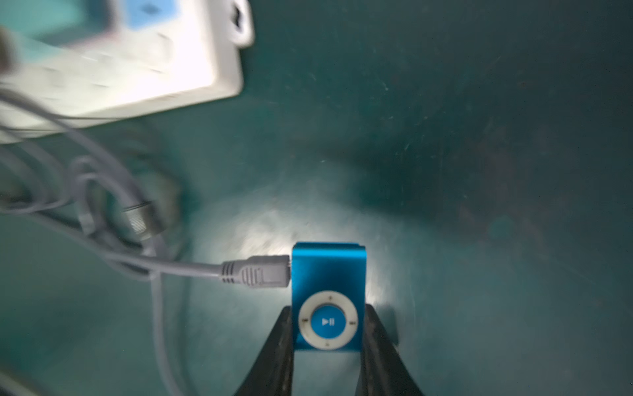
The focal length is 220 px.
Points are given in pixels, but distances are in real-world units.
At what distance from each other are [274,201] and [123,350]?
0.701ft

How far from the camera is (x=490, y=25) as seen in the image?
0.114m

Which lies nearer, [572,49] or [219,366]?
[572,49]

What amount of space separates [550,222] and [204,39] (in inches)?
8.19

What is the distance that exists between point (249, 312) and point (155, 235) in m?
0.086

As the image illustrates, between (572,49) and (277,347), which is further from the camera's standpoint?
(572,49)

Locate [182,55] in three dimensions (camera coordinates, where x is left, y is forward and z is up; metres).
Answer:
(0.078, 0.121, 0.070)

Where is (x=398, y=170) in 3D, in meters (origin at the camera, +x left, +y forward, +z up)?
(-0.045, 0.134, 0.013)

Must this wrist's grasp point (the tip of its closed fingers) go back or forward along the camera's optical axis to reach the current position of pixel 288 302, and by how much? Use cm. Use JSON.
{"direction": "forward", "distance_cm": 6.9}

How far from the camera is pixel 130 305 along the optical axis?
0.653ft

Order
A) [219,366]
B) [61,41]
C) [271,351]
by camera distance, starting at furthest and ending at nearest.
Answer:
1. [219,366]
2. [61,41]
3. [271,351]

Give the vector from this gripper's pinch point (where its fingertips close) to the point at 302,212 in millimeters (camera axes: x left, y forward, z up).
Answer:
(15, 56, 38)

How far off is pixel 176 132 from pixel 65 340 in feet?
0.817

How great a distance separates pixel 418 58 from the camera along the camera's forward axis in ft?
0.405

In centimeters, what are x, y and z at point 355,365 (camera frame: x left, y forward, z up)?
(-2.2, 16.1, -11.6)

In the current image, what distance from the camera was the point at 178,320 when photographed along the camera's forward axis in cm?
19.0

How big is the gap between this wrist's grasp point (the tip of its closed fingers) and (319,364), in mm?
100

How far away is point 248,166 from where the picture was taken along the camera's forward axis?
0.154 meters

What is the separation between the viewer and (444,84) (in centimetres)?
12.3

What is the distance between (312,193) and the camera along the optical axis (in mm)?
148

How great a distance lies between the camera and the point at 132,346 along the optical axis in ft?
0.679

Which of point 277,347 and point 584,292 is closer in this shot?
point 277,347

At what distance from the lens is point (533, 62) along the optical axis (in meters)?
0.113

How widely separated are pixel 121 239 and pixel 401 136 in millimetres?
235

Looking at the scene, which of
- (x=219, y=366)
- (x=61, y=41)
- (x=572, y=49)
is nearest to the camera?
(x=572, y=49)

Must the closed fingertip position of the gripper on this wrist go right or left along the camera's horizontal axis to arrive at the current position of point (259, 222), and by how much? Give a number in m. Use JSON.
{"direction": "left", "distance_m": 0.047}

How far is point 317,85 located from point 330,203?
0.069 meters
